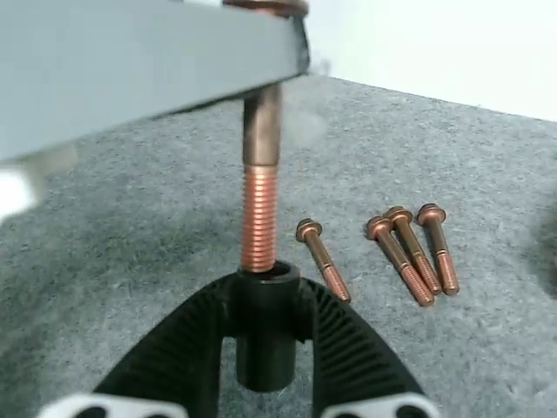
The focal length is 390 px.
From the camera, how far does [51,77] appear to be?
0.057 metres

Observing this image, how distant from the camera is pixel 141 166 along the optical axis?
1.331 ft

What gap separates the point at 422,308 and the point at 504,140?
0.238m

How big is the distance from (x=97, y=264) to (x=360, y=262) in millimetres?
192

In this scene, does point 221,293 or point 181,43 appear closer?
point 181,43

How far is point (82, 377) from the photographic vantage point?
0.219 m

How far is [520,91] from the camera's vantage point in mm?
426

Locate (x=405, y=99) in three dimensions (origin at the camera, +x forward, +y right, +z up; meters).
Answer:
(0.490, 0.144, 0.136)

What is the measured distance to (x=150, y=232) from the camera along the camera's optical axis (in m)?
0.316

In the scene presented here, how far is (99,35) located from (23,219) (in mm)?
349

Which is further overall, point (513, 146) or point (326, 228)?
point (513, 146)

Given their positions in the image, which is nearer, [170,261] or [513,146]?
[170,261]

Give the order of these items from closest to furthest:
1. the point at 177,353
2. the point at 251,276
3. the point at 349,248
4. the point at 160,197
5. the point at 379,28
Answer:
the point at 177,353
the point at 251,276
the point at 349,248
the point at 160,197
the point at 379,28

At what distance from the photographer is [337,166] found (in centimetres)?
37.6

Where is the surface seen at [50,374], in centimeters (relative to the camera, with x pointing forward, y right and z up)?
(22.2, -13.5, -9.3)

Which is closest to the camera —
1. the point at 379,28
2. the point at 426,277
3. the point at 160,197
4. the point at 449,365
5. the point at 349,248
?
the point at 449,365

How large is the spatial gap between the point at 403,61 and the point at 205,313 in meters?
0.477

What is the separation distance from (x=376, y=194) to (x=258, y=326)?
243mm

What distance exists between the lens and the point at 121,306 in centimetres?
25.7

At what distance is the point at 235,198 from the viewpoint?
346 millimetres

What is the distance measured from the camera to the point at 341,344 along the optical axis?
0.310ft

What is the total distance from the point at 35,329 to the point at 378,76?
1.545 feet

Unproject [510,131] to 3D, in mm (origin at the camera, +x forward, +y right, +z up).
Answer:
(403, 226, 80)
